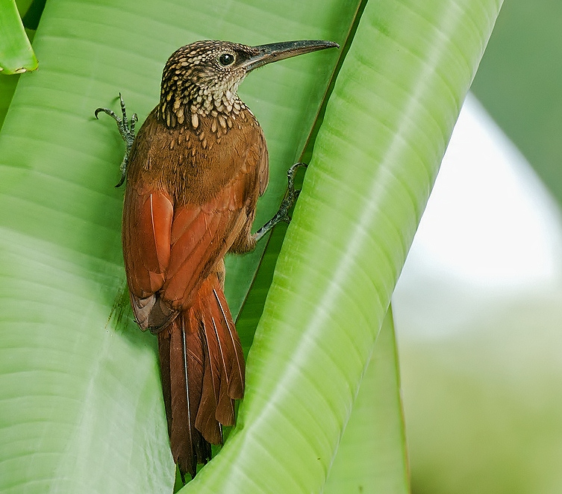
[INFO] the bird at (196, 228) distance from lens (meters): 0.479
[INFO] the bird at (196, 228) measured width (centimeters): 7.6
